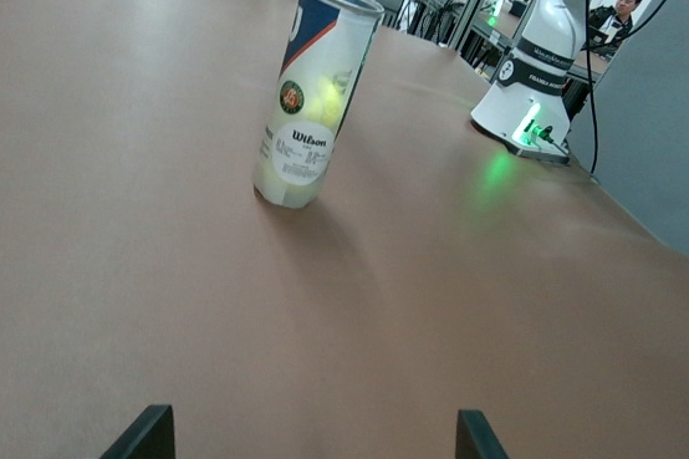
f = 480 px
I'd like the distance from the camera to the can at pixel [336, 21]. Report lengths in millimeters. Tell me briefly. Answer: Maybe 400 mm.
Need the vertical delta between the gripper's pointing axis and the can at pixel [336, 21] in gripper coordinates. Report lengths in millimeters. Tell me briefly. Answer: Offset is 234 mm up.
